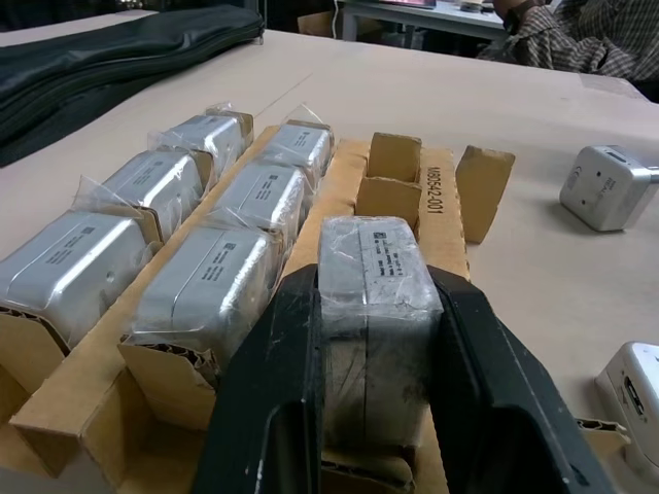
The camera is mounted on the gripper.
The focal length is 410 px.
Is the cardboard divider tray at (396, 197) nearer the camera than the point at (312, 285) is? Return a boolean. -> False
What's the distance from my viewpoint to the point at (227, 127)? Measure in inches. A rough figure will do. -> 8 in.
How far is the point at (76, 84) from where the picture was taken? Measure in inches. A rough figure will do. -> 11 in.
